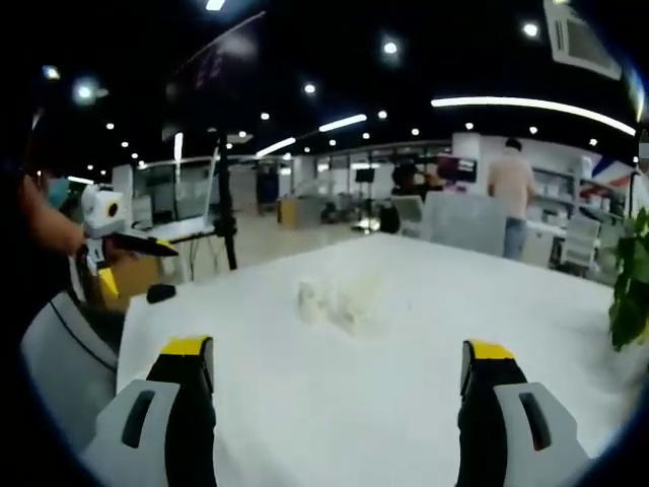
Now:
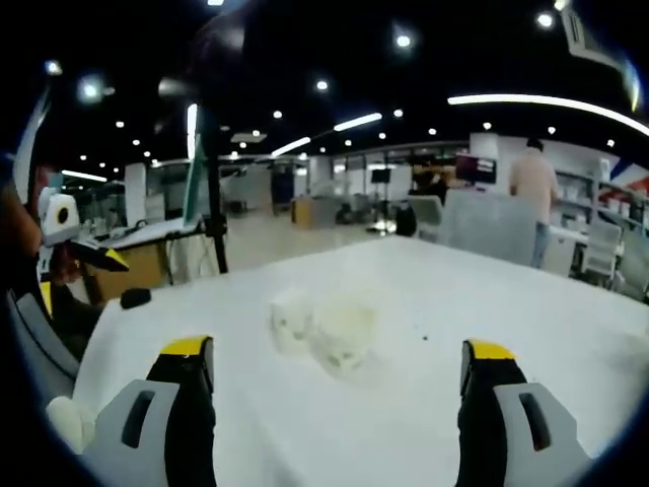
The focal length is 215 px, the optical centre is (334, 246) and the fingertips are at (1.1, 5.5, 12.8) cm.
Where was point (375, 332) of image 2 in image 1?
[369, 321]
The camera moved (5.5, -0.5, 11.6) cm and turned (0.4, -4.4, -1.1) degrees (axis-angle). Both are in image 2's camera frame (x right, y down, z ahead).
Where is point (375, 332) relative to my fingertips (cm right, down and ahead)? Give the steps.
Match in image 1: (369, 321)
Lens distortion: too large to triangulate
Estimated depth ≈ 33.1 cm
Right of the camera ≈ 6.8 cm
Down from the camera ≈ 14.1 cm
From the fingertips = (right, down, depth) - fingertips = (6.8, 14.1, 33.1) - (1.1, 5.5, 12.8) = (5.7, 8.6, 20.3) cm
Would closing now pinch that exact spot? no
